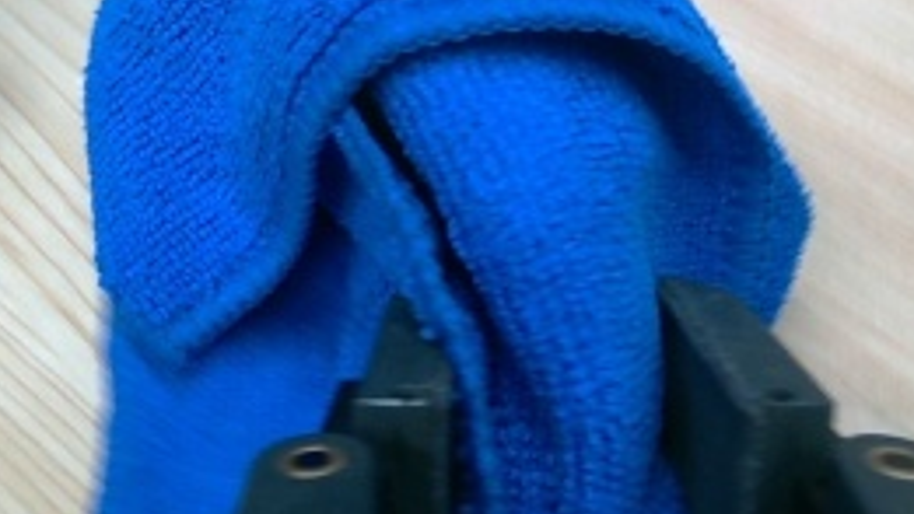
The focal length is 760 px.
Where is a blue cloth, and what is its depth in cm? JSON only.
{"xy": [418, 106], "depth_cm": 8.2}
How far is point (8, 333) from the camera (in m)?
0.141
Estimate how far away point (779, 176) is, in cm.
10.1
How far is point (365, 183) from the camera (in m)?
0.088
